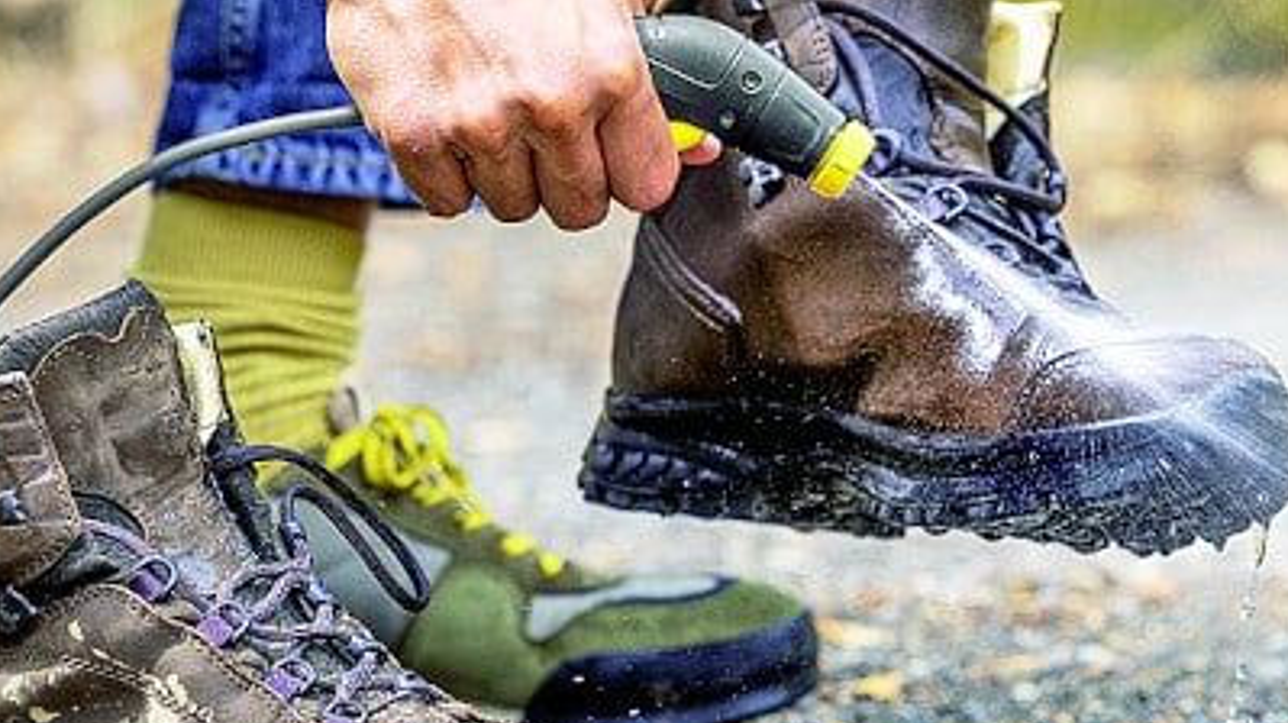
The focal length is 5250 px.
From the spray gun located at (x=750, y=101) to the olive shoe located at (x=550, y=608) it is 0.33 metres.
From the lens, the spray gun is about 1.81 metres away.
The distance between the lens and the muddy hiking boot located at (x=150, y=689) is 1.81 metres.
Of the spot at pixel (x=511, y=146) and the green sock, the one farther from the camera is the green sock.
The camera depth at the olive shoe located at (x=550, y=608) is 2.08 metres.
The camera depth at the spot at pixel (x=43, y=492) is 1.81 metres.
